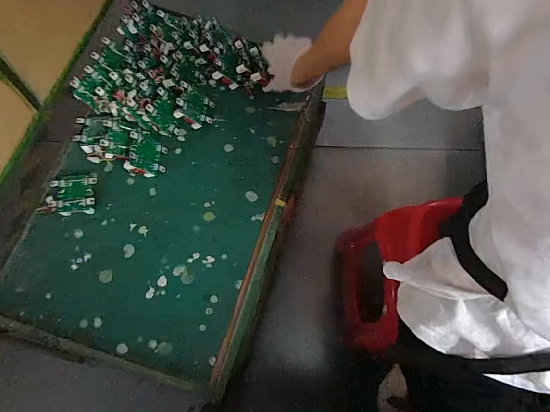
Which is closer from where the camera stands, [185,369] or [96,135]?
[185,369]

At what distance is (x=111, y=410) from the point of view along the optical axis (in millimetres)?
620

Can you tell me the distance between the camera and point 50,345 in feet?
2.272

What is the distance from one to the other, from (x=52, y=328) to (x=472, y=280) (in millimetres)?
783

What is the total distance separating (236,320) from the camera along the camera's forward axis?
27.03 inches

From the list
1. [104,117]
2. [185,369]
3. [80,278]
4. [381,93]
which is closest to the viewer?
[381,93]

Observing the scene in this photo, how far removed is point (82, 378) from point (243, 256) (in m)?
0.399

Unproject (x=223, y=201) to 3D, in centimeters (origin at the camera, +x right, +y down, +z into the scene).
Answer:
(-11.8, -1.0, 76.1)

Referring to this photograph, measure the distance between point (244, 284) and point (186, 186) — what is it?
26.3 centimetres

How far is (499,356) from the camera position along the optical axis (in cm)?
37.1

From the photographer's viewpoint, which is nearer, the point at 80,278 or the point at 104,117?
the point at 80,278

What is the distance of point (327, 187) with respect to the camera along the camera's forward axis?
1.176m

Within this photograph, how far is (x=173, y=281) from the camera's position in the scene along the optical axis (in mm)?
714

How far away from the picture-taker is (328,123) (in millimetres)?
1171

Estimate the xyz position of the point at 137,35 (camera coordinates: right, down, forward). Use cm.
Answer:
(-34.4, -42.8, 83.2)

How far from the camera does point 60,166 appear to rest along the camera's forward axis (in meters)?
0.822

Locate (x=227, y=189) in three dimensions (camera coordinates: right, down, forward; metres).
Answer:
(-0.111, -0.039, 0.770)

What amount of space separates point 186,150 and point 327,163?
1.826 ft

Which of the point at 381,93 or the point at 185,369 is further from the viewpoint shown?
the point at 185,369

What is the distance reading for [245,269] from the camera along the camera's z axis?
72.4 cm

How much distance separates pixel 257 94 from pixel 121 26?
0.377m

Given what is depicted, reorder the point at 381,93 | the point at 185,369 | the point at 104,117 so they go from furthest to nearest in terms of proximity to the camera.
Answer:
the point at 104,117
the point at 185,369
the point at 381,93

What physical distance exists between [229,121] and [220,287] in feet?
1.315
